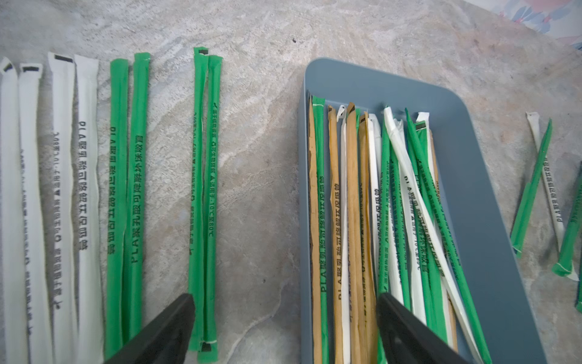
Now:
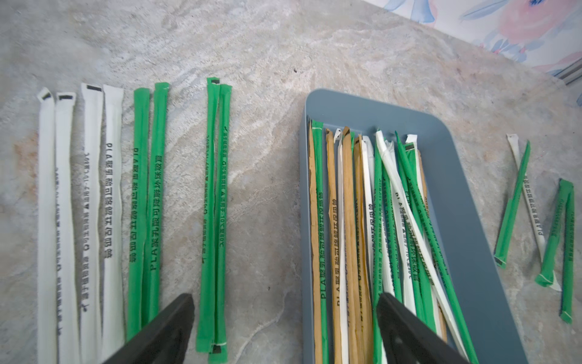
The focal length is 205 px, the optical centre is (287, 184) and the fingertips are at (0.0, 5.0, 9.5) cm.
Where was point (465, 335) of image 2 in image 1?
[476, 328]
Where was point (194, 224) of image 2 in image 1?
[180, 212]
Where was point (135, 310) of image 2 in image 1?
[115, 306]
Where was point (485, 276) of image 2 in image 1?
[501, 266]
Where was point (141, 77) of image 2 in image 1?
[118, 47]
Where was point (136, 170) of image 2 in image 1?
[113, 152]
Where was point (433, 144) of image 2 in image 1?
[447, 123]
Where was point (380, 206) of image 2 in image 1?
[387, 191]
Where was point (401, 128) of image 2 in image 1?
[412, 105]
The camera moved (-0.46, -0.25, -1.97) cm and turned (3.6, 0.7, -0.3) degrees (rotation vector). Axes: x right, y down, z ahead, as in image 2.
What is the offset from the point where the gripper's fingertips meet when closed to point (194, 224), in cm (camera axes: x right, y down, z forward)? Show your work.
Same point in image 1: (180, 212)
Lens distortion: small
With the camera's turn undone = (180, 212) rotated by (-3.6, -0.7, 0.3) degrees = (175, 225)
Shift in x = 175 - 194 = -19 px
Pixels from centre = 175 - 287 = -112 px
Depth = (focal length * move right - pixels from centre * move ahead) / shift = (205 * (-0.46) - (-112) * (-1.97)) / (-19) = (-94.3 - 220.64) / (-19) = -314.94 / (-19) = 16.6 cm
Right of the camera ~ -7.6 cm
Down from the camera ~ 3.0 cm
From the fingertips = (right, down, depth) - fingertips = (-7.6, 3.0, 16.6) - (0.0, 5.0, 9.5) = (-7.6, -2.0, 7.1) cm
Between the fingers? no
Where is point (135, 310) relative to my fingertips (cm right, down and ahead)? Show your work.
Same point in image 1: (115, 306)
Lens distortion: small
With the camera's turn undone = (115, 306) rotated by (-3.6, -0.7, 0.3) degrees = (103, 325)
Shift in x = 103 - 135 = -32 px
Pixels from centre = 103 - 287 = -184 px
Depth = (focal length * move right - pixels from centre * move ahead) / shift = (205 * (-0.46) - (-184) * (-1.97)) / (-32) = (-94.3 - 362.48) / (-32) = -456.78 / (-32) = 14.3 cm
Right of the camera ~ -10.6 cm
Down from the camera ~ 8.3 cm
From the fingertips = (right, down, depth) - fingertips = (-10.6, 8.3, 14.3) - (0.0, 5.0, 9.5) = (-10.6, 3.3, 4.8) cm
Between the fingers? no
